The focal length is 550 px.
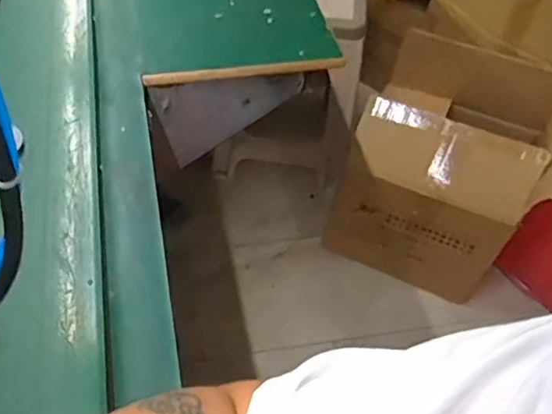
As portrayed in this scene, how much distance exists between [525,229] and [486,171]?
237 mm

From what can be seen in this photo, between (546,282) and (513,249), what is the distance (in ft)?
0.336

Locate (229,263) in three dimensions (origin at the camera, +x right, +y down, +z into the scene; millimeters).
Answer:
(-120, 143, 1363)

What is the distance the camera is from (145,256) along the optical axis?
1.596ft

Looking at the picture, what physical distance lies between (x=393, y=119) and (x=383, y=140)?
47 millimetres

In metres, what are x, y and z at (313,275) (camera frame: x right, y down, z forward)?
(0.086, 0.169, 1.362)

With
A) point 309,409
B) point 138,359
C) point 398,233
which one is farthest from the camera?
point 398,233

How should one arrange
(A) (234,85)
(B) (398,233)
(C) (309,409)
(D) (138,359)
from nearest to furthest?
(C) (309,409) → (D) (138,359) → (A) (234,85) → (B) (398,233)

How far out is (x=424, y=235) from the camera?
1265 mm

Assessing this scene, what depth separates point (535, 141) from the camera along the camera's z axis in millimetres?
1320

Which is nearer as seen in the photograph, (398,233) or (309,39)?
(309,39)

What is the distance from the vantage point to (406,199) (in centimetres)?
120.4

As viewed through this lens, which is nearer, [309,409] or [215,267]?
[309,409]

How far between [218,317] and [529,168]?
715mm

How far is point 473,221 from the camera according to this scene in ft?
3.839

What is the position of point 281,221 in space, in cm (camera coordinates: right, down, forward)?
(0.9, 4.3, 154.5)

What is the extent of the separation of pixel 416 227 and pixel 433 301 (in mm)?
230

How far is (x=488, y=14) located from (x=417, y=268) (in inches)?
23.88

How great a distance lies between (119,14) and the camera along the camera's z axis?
72.0 cm

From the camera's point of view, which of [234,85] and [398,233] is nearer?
[234,85]

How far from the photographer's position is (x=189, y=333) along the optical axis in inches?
49.34

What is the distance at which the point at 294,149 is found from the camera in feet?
4.895

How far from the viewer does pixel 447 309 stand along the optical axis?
137.0 cm
